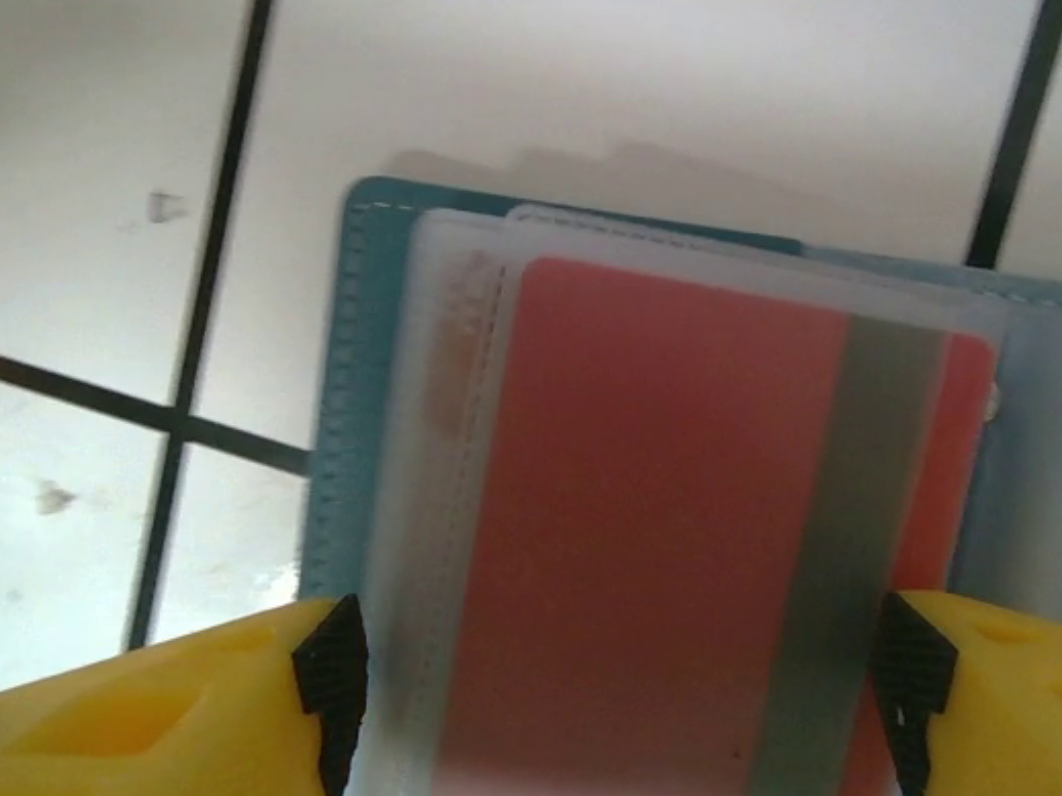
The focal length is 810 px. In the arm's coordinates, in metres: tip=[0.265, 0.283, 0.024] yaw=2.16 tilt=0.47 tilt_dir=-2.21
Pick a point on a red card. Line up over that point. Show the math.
Red card: at (668, 516)
Where the gripper would land: (620, 638)
Gap right in the image ≈ 0.006 m
Gap up in the image ≈ 0.016 m
Image right, in the arm's axes = (cos(yaw), sin(yaw)) = (cos(2.16), sin(2.16)) = (-0.556, 0.831)
Image up, in the arm's axes = (-sin(yaw), cos(yaw)) = (-0.831, -0.556)
Move = gap right * image right + gap up * image up = 0.006 * (-0.556, 0.831) + 0.016 * (-0.831, -0.556) = (-0.017, -0.004) m
Goal = tip + move = (0.265, 0.283) + (-0.017, -0.004) = (0.248, 0.279) m
Distance to move = sqrt((-0.017)^2 + (-0.004)^2) = 0.017 m
Lined up already (within 0.02 m)? 0.017 < 0.02, so yes
